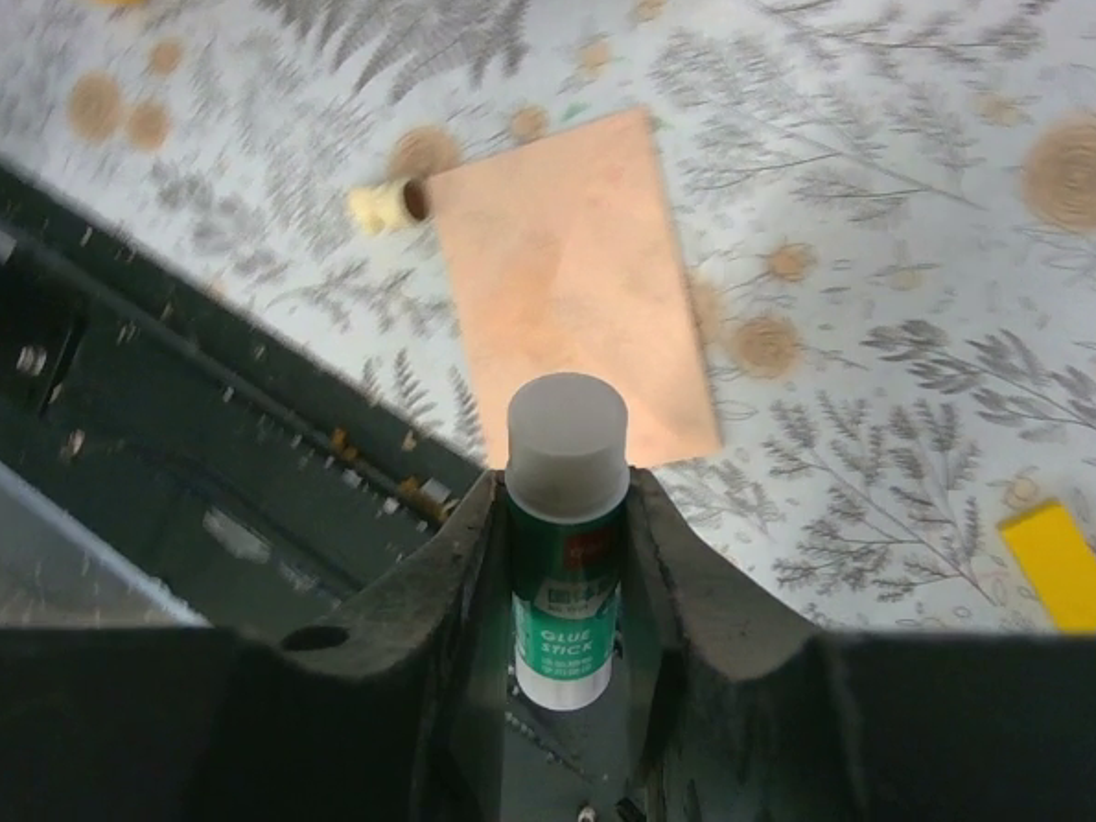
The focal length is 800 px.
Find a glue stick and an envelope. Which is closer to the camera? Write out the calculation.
Glue stick: at (566, 472), depth ~ 11.2 cm
Envelope: at (549, 212), depth ~ 37.6 cm
Depths: 11.2 < 37.6
Closer: glue stick
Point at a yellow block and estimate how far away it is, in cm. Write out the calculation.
Pixel: (1076, 592)
Opposite edges: (1035, 589), (1094, 554)
Apparent span = sqrt((1094 - 1035)**2 + (589 - 554)**2) = 69 px
Physical span ~ 2.6 cm
Depth = focal length * physical span / apparent span = 800 * 2.6 / 69 = 30.1 cm
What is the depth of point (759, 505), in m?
0.36
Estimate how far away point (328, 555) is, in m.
0.41
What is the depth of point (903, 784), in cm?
2.9
